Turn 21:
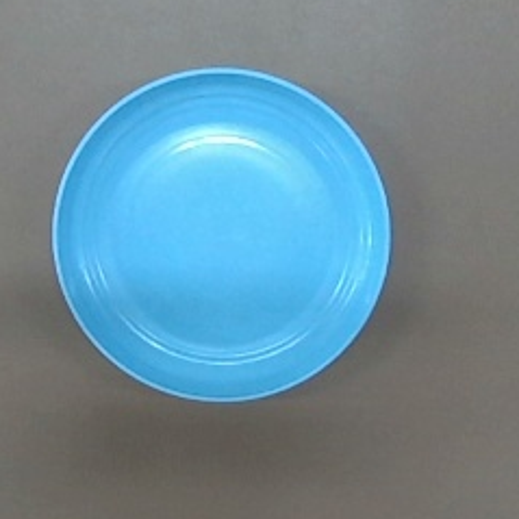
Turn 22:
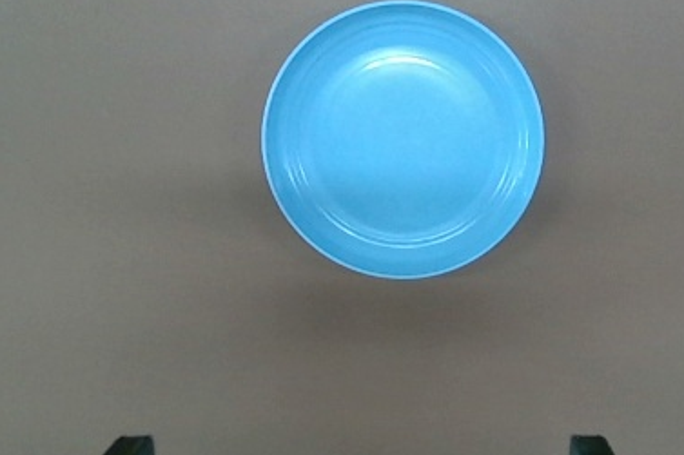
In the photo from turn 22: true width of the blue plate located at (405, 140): 19.9 centimeters
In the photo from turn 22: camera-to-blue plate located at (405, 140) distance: 51.4 centimeters
